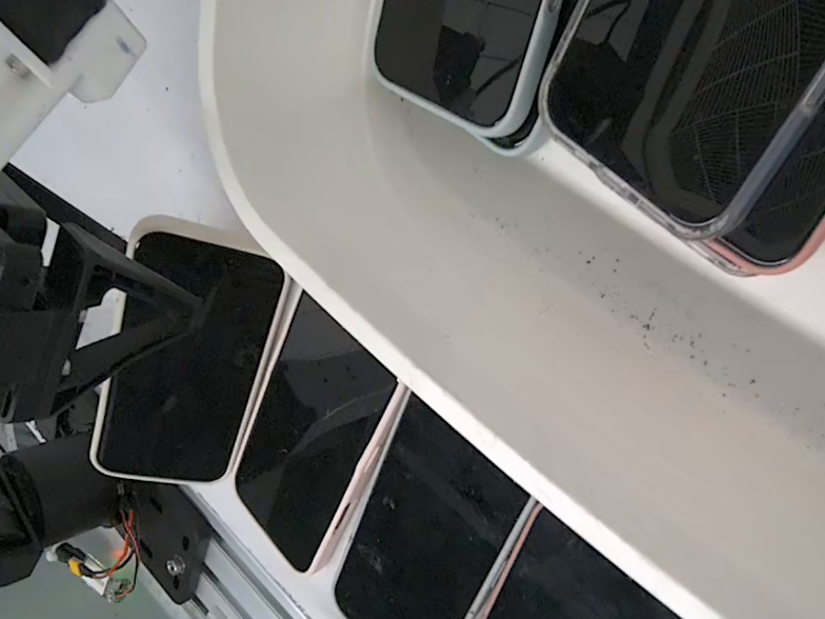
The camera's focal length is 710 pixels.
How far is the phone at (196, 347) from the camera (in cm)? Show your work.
Actual size ≈ 15.0 cm
Opposite edges: (170, 481), (219, 230)
Size in the image = sqrt((219 - 170)^2 + (481 - 230)^2) = 256 px
Depth = focal length * actual size / size in the image = 710 * 15.0 / 256 = 41.6 cm
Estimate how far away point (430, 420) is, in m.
0.321
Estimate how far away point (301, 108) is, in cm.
27.4
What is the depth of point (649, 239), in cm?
25.0
